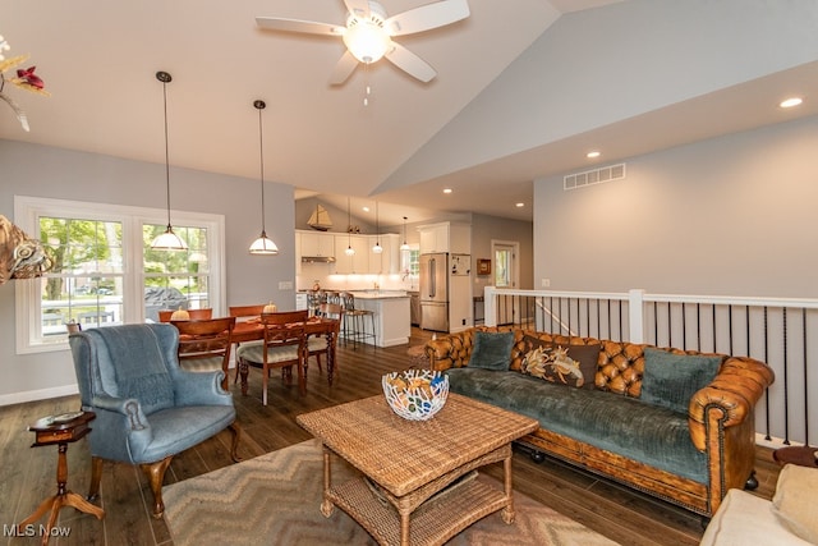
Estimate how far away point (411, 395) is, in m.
2.029
